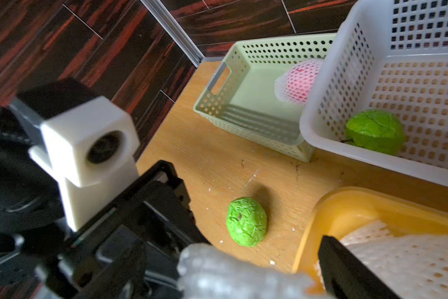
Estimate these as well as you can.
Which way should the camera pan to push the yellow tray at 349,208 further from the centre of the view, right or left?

left

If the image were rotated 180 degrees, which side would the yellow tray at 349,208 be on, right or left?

left

